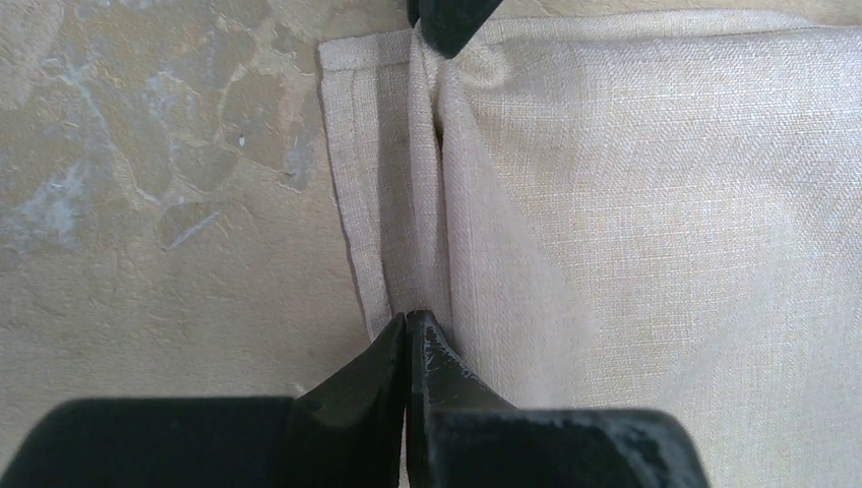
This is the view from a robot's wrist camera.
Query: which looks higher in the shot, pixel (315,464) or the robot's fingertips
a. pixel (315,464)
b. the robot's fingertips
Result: b
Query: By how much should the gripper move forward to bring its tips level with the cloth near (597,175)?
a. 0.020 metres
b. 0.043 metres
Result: b
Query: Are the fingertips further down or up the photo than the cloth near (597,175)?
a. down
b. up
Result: a
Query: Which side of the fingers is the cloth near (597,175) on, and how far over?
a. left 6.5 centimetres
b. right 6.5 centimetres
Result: b
